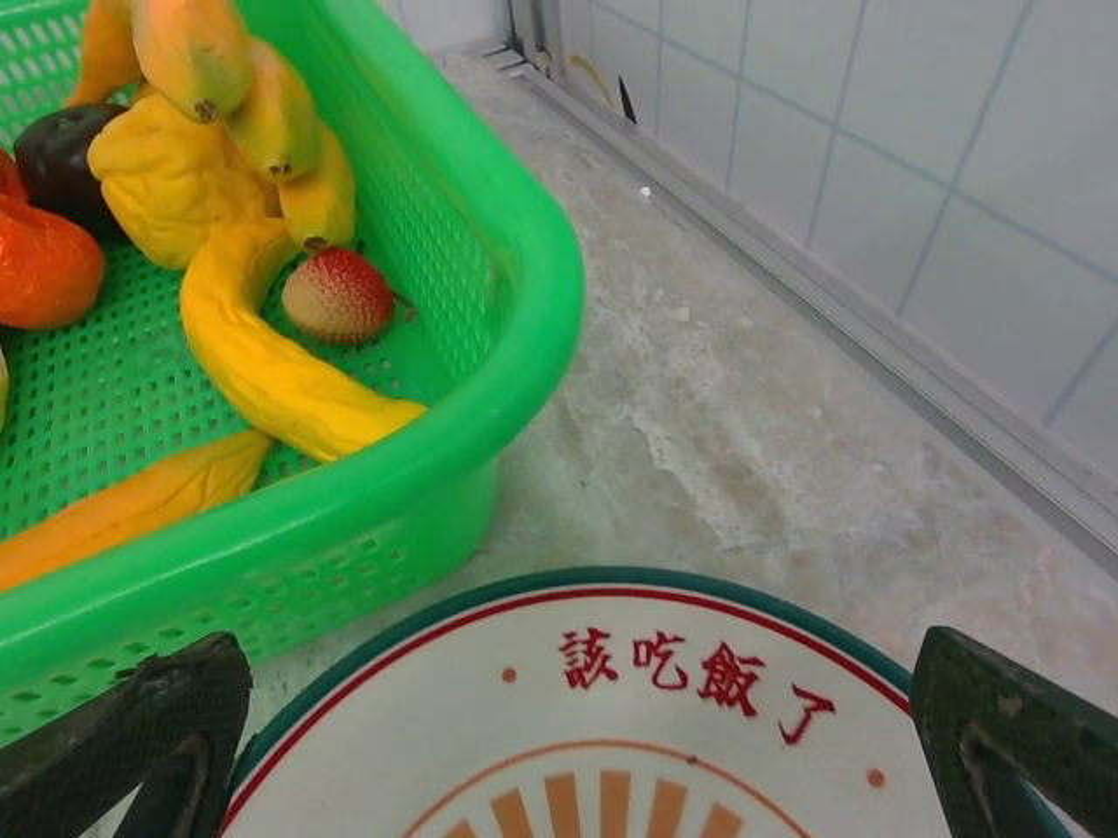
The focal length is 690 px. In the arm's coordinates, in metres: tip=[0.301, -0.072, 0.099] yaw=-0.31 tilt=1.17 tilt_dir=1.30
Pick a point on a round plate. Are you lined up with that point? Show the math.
Round plate: pixel (596, 699)
Where the gripper would land if lowered straight down: (613, 807)
Offset right in the image ≈ -0.004 m
Offset up in the image ≈ 0.024 m
Image right, in the arm's axes = (cos(yaw), sin(yaw)) = (cos(-0.31), sin(-0.31)) = (0.952, -0.305)
Image up, in the arm's axes = (-sin(yaw), cos(yaw)) = (0.305, 0.952)
Move = offset right · image right + offset up · image up = -0.004 · (0.952, -0.305) + 0.024 · (0.305, 0.952) = (0.004, 0.024) m
Target = tip + move = (0.301, -0.072) + (0.004, 0.024) = (0.305, -0.048) m
Length of the move = √(0.004² + 0.024²) = 0.024 m
Lined up (within 0.02 m)? 0.024 ≥ 0.02, so no
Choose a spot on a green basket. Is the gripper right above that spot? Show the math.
Green basket: pixel (524, 261)
Where the gripper would land if lowered straight down: (613, 807)
Offset right in the image ≈ -0.011 m
Offset up in the image ≈ 0.089 m
Image right, in the arm's axes = (cos(yaw), sin(yaw)) = (cos(-0.31), sin(-0.31)) = (0.952, -0.305)
Image up, in the arm's axes = (-sin(yaw), cos(yaw)) = (0.305, 0.952)
Move = offset right · image right + offset up · image up = -0.011 · (0.952, -0.305) + 0.089 · (0.305, 0.952) = (0.017, 0.088) m
Target = tip + move = (0.301, -0.072) + (0.017, 0.088) = (0.318, 0.016) m
Length of the move = √(0.017² + 0.088²) = 0.090 m
Lined up (within 0.02 m)? 0.090 ≥ 0.02, so no
